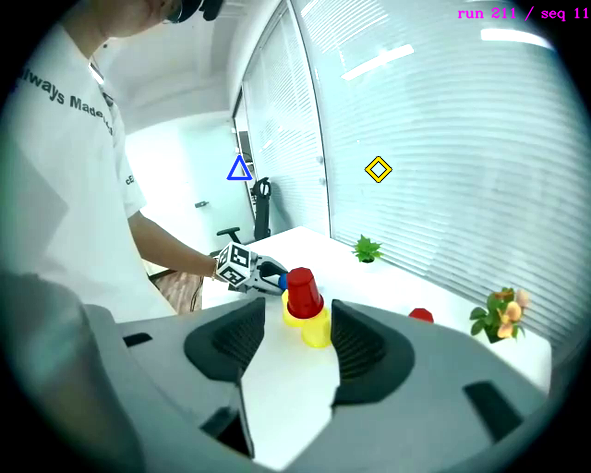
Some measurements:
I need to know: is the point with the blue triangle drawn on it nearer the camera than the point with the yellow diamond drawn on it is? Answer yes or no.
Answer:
no
